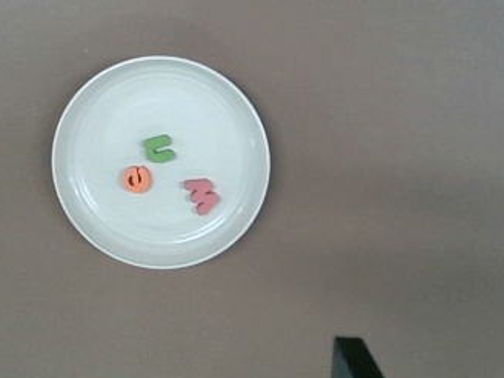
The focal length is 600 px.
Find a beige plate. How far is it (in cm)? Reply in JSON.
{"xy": [83, 200], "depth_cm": 56.3}
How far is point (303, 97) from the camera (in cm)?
55.1
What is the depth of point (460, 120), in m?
0.548
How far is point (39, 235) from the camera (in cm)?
58.3
